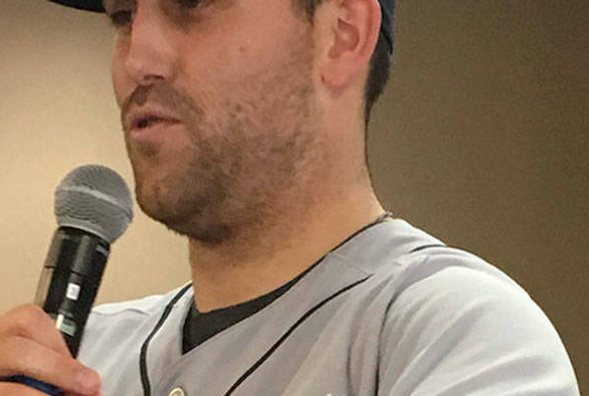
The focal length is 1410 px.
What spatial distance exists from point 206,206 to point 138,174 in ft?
0.22

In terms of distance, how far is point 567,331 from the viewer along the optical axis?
15.7ft

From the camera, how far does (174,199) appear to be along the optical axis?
3.49 feet

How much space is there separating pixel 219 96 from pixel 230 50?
3 centimetres

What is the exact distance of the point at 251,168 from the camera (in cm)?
107

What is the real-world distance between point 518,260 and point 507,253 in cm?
5

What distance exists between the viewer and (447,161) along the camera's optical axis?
467cm

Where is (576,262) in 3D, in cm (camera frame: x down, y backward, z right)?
(22, -481, 96)

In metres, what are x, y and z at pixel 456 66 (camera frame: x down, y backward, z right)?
(-0.43, -4.67, 0.53)

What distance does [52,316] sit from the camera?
1.00 m

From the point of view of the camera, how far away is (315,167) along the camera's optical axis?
1088 mm

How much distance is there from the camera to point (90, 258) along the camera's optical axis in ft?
3.41

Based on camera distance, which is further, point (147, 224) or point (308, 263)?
point (147, 224)

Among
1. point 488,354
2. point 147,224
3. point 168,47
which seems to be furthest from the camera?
point 147,224

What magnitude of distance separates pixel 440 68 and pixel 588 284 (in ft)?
2.98

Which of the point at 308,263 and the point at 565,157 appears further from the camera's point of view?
the point at 565,157

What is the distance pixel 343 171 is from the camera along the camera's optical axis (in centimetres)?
110

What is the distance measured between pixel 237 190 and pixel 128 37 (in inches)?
6.2

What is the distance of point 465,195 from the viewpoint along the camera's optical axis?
4689 millimetres

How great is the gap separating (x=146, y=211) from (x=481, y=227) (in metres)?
3.72

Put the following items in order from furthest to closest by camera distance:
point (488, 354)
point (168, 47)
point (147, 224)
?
point (147, 224), point (168, 47), point (488, 354)

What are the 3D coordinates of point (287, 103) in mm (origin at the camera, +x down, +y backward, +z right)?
(-72, -1076, -5)

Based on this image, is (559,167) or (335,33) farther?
(559,167)
